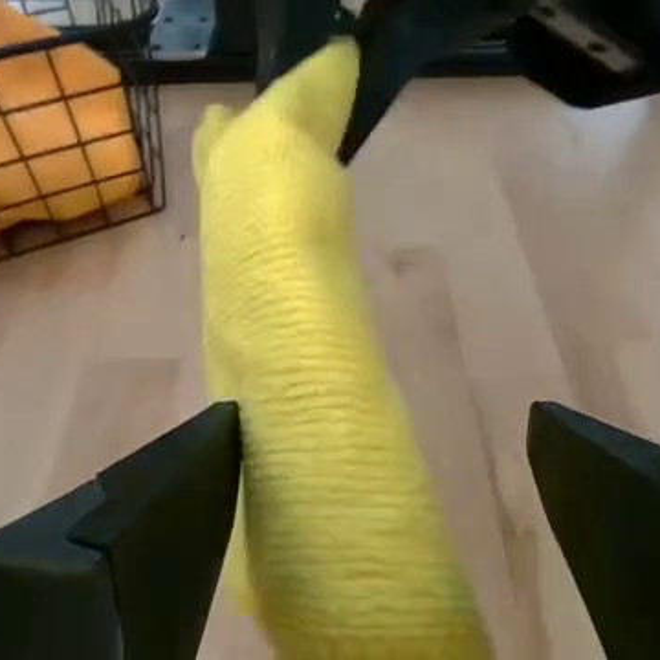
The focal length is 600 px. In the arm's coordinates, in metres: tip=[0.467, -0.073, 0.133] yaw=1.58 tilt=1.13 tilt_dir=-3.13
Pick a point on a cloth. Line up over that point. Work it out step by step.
Cloth: at (356, 583)
Going straight down, the gripper lands at: (386, 439)
Gap right in the picture ≈ -0.007 m
Gap up in the picture ≈ -0.028 m
Picture right, in the arm's axes = (cos(yaw), sin(yaw)) = (cos(1.58), sin(1.58)) = (-0.009, 1.000)
Picture up, in the arm's axes = (-sin(yaw), cos(yaw)) = (-1.000, -0.009)
Move = gap right × picture right + gap up × picture up = -0.007 × (-0.009, 1.000) + (-0.028) × (-1.000, -0.009) = (0.028, -0.007) m
New position = tip + move = (0.467, -0.073) + (0.028, -0.007) = (0.495, -0.080) m
Length of the move = √(0.028² + (-0.007)²) = 0.029 m
Lined up before the move (within 0.02 m)? 0.029 ≥ 0.02, so no
